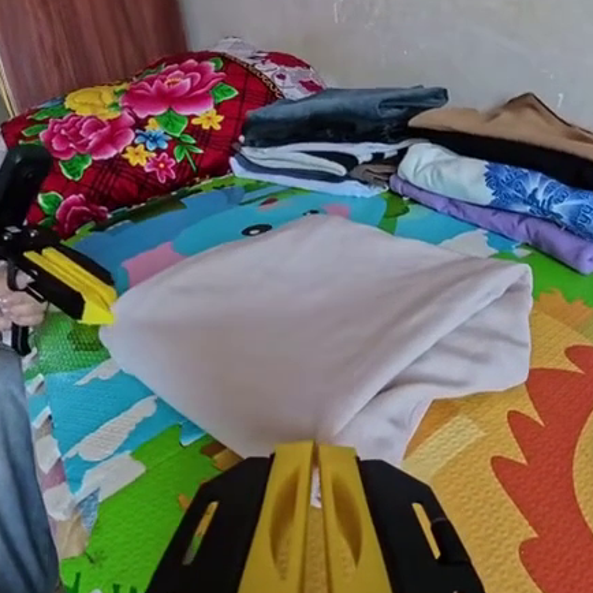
the spot at x=125, y=183 depth value = 0.86 m
the spot at x=22, y=463 range from camera = 0.46 m
distance camera to the spot at x=590, y=362 = 0.31 m
which nearer the spot at x=43, y=416 vs the spot at x=320, y=107 = the spot at x=43, y=416
the spot at x=521, y=205 distance from viewpoint = 0.50 m
the spot at x=481, y=489 distance to camera = 0.21 m
the spot at x=481, y=489 / the spot at x=521, y=205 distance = 0.43 m
